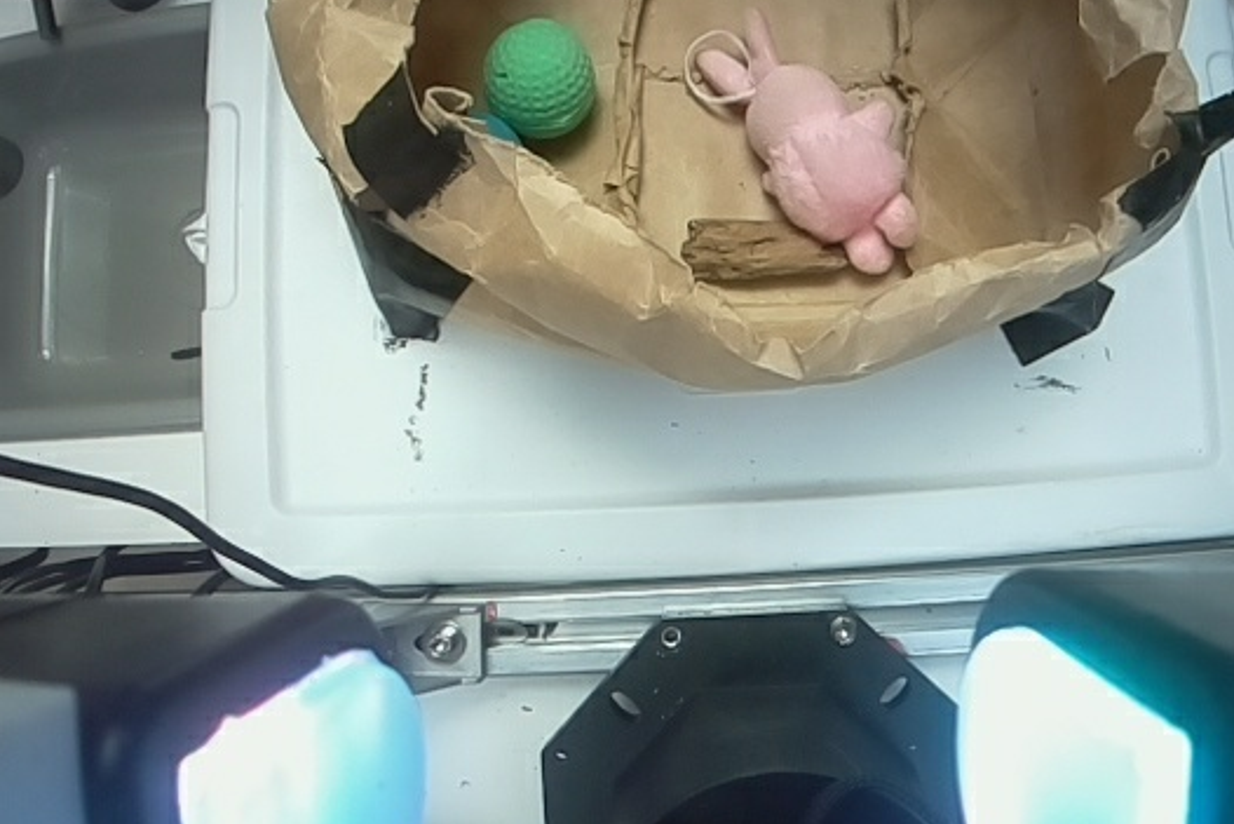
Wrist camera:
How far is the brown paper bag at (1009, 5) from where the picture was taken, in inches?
11.5 in or so.
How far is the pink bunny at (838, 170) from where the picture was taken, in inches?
10.2 in or so.
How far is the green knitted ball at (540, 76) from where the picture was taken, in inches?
10.2 in or so.
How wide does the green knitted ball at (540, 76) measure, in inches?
1.4 in wide.
